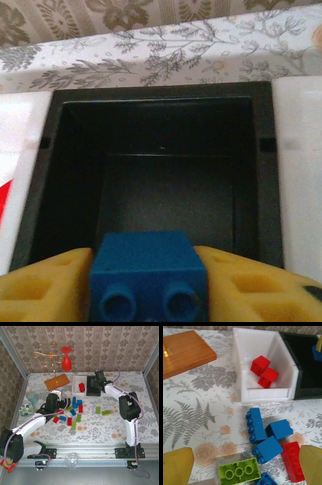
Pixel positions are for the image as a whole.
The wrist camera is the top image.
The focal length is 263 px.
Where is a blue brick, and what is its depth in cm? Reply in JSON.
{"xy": [146, 265], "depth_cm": 7.3}
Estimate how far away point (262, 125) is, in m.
0.121
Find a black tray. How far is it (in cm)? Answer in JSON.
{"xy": [157, 91], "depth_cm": 14.1}
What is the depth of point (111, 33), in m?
0.290
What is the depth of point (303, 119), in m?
0.116
